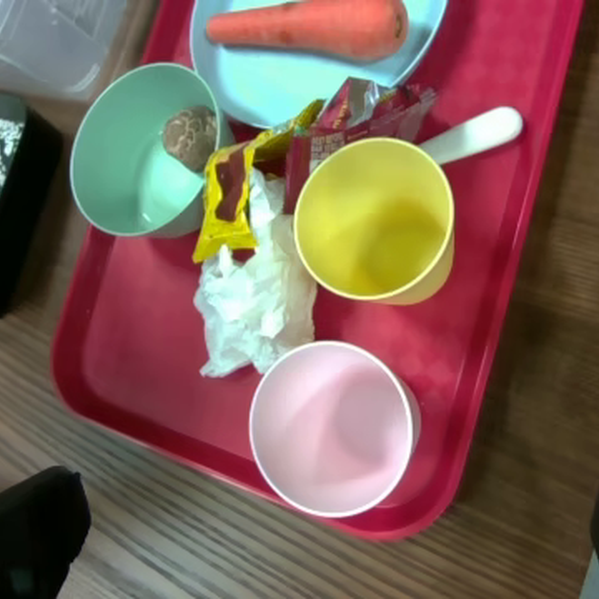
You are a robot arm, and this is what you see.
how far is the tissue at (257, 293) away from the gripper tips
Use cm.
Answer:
20.7 cm
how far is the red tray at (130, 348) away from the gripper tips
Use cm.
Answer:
32.3 cm
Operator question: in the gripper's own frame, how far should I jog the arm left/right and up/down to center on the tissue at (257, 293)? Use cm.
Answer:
left 4.3 cm, down 4.9 cm
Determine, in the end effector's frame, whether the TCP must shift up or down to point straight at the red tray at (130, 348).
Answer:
down
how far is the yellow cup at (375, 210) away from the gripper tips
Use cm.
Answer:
22.2 cm
